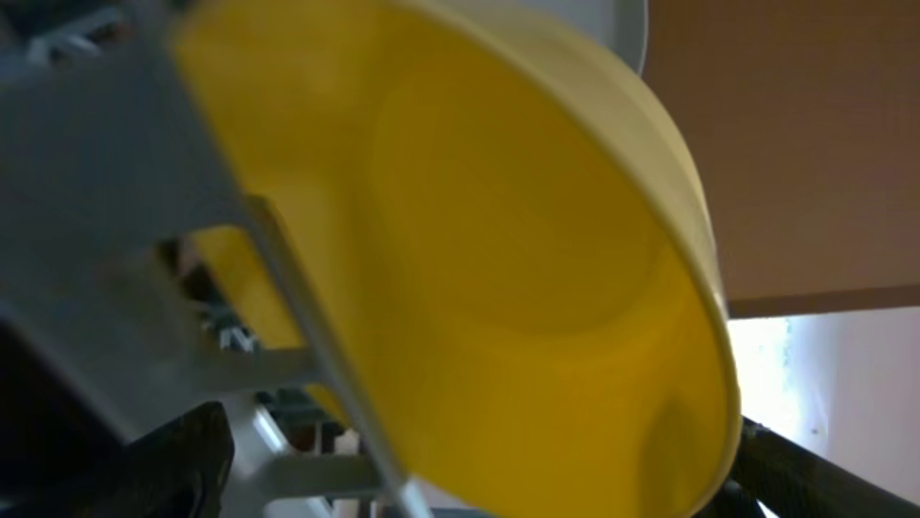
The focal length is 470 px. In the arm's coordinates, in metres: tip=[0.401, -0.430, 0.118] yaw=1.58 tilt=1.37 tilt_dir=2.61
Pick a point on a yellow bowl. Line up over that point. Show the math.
Yellow bowl: at (590, 379)
Spot straight below the gripper: (87, 451)
Offset right in the picture ≈ 0.050 m
Offset up in the picture ≈ 0.022 m
Picture right, in the arm's axes = (cos(yaw), sin(yaw)) = (cos(1.58), sin(1.58)) = (-0.009, 1.000)
Picture up, in the arm's axes = (-sin(yaw), cos(yaw)) = (-1.000, -0.009)
Move = offset right × picture right + offset up × picture up = 0.050 × (-0.009, 1.000) + 0.022 × (-1.000, -0.009) = (-0.022, 0.050) m
New position = tip + move = (0.401, -0.430) + (-0.022, 0.050) = (0.379, -0.380) m
Distance to move = √((-0.022)² + 0.050²) = 0.055 m
Lined up before moving (within 0.02 m)? 0.055 ≥ 0.02, so no
